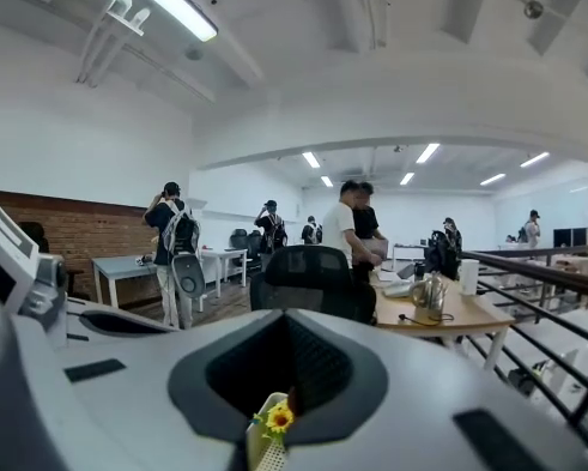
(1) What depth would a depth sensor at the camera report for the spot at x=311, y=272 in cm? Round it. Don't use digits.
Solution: seventy centimetres
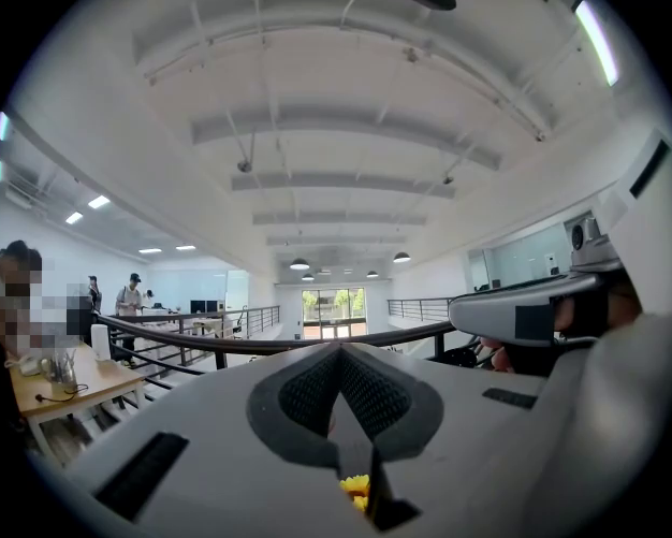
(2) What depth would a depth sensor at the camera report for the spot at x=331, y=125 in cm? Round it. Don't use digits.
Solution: one hundred eighty-five centimetres
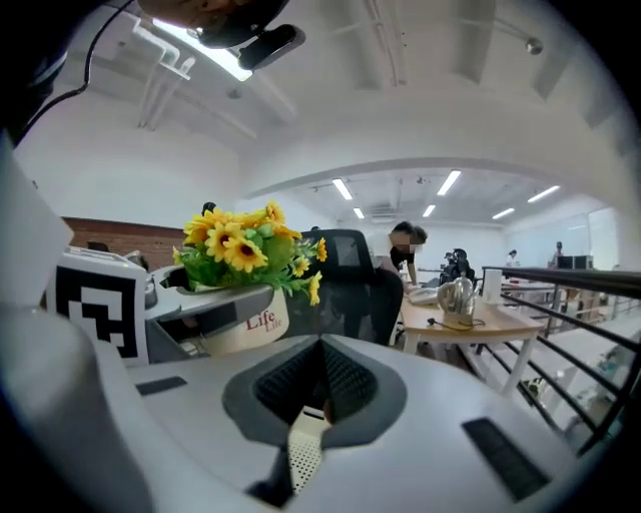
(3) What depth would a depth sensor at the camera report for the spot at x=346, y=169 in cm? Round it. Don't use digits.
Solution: one hundred sixty-six centimetres
